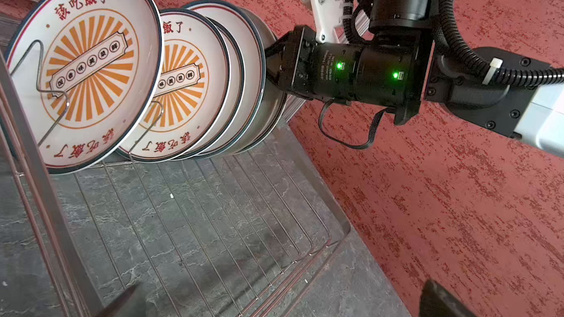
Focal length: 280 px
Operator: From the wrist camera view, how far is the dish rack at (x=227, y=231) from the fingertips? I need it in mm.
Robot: approximately 307 mm
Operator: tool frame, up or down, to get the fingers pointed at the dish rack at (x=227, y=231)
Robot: down
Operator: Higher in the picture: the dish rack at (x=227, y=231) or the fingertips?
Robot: the dish rack at (x=227, y=231)
